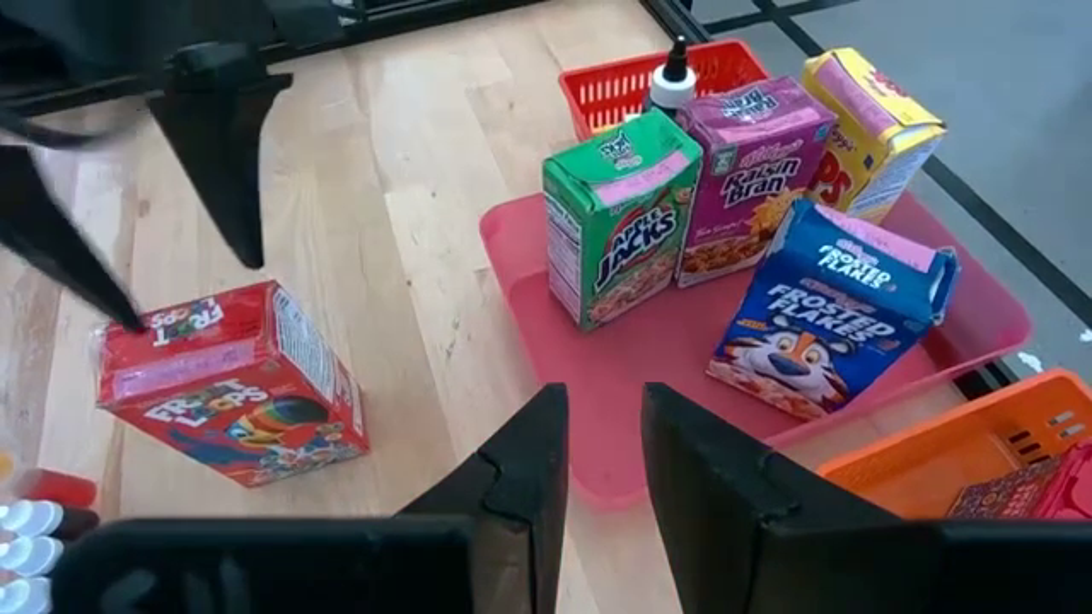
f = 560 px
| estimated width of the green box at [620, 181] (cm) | 8.8 |
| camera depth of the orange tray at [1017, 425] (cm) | 29.4 |
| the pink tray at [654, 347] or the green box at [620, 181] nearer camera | green box |
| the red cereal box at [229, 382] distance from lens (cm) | 22.4 |
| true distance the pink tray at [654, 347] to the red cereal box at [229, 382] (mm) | 236 |
